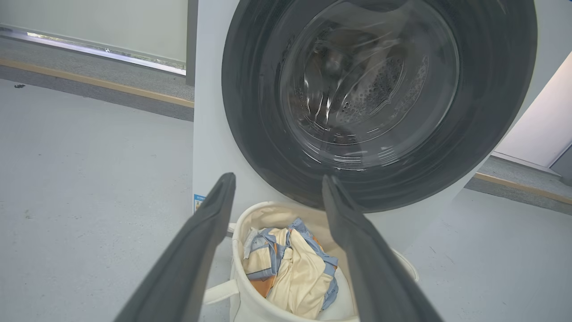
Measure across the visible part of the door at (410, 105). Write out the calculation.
Real size ≈ 48.3 cm
Endpoints: (224, 105), (520, 105)
Apparent size = 520 - 224 = 296 px
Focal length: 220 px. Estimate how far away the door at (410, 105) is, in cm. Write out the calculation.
Distance from the camera = focal length * real size / apparent size = 220 * 48.3 / 296 = 35.9 cm
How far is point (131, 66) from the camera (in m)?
1.14
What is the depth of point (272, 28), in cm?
33.2
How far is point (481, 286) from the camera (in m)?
0.70
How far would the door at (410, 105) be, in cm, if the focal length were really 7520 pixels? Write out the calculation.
Distance from the camera = focal length * real size / apparent size = 7520 * 48.3 / 296 = 1227.1 cm
